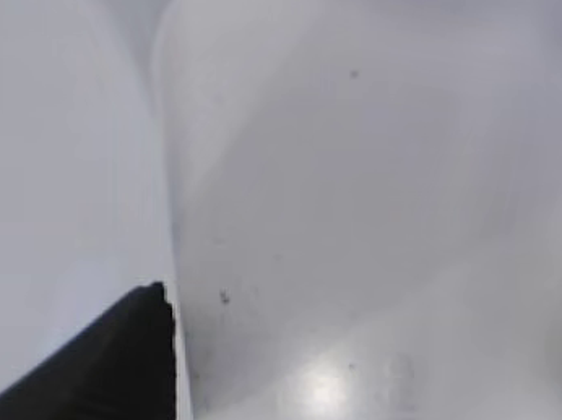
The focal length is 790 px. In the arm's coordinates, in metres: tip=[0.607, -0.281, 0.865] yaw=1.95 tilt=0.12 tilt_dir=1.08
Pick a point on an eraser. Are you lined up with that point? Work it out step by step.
Eraser: at (389, 180)
Going straight down, the gripper lands at: (384, 333)
Error right in the picture ≈ 0.001 m
Error up in the picture ≈ 0.026 m
Picture right, in the arm's axes = (cos(yaw), sin(yaw)) = (cos(1.95), sin(1.95)) = (-0.370, 0.929)
Picture up, in the arm's axes = (-sin(yaw), cos(yaw)) = (-0.929, -0.370)
Move = error right × picture right + error up × picture up = 0.001 × (-0.370, 0.929) + 0.026 × (-0.929, -0.370) = (-0.025, -0.009) m
New position = tip + move = (0.607, -0.281) + (-0.025, -0.009) = (0.582, -0.290) m
Distance to move = √((-0.025)² + (-0.009)²) = 0.027 m
Lined up (within 0.02 m)? 0.027 ≥ 0.02, so no
